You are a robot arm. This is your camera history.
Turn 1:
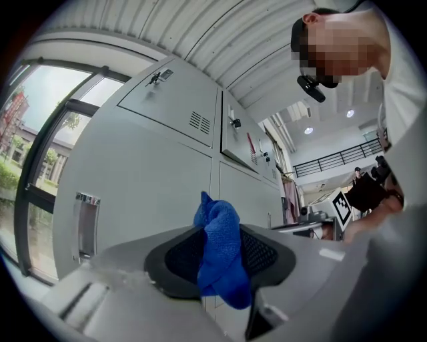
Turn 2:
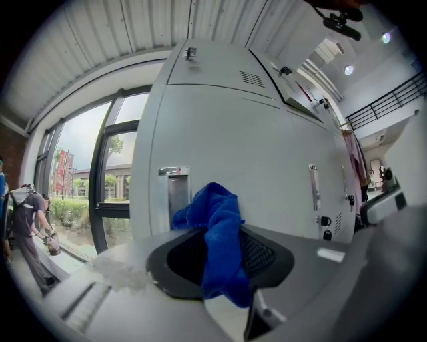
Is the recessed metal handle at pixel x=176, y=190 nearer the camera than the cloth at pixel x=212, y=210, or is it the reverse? cloth
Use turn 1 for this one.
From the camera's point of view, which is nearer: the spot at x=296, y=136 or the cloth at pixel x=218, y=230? cloth at pixel x=218, y=230
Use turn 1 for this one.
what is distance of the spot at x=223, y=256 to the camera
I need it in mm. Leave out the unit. 78
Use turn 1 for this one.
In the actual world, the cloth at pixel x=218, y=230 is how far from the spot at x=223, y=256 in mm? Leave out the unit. 26
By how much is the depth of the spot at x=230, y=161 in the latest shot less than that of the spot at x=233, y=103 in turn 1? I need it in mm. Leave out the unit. 315
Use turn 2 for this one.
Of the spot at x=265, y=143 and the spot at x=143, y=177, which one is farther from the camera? spot at x=265, y=143
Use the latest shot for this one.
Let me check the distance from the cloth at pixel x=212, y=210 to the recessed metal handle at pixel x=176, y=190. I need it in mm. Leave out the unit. 56
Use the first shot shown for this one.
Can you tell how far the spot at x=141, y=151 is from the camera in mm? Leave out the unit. 161
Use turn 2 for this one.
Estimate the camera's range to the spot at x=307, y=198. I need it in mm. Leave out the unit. 166
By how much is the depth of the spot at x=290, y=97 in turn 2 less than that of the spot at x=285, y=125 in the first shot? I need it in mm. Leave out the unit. 3464
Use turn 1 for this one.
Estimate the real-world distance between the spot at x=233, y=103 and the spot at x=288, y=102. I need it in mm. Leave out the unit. 1329
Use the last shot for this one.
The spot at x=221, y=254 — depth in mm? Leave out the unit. 86
